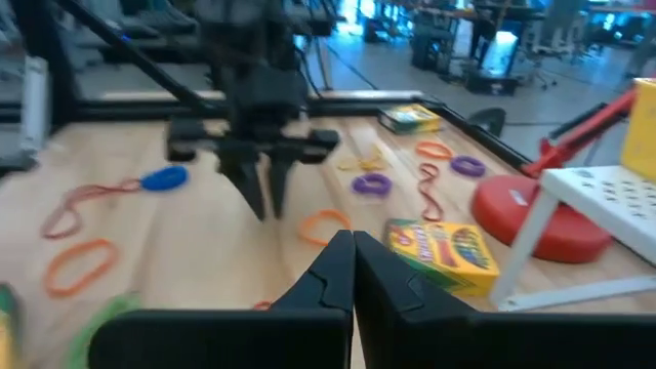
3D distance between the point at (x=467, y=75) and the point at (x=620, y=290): 157 inches
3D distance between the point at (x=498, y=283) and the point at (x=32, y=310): 15 inches
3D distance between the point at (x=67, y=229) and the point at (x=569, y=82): 226 inches
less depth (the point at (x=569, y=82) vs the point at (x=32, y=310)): The point at (x=32, y=310)
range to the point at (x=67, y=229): 14 inches
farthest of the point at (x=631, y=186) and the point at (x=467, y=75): The point at (x=467, y=75)
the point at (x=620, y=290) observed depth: 12 inches
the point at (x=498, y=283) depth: 11 inches
